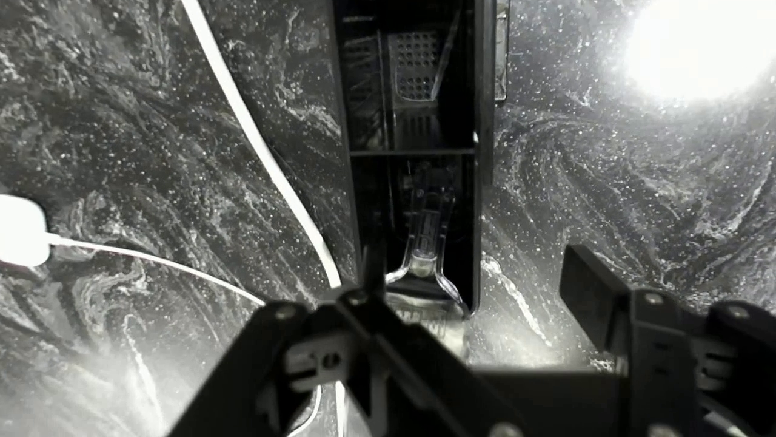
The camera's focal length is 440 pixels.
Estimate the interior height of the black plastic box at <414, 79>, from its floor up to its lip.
10.3 centimeters
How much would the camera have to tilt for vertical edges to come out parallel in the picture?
64 deg
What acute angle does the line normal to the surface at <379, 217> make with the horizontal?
5 deg
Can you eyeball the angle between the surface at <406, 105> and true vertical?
89 deg
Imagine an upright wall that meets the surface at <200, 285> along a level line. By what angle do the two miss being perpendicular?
0 deg
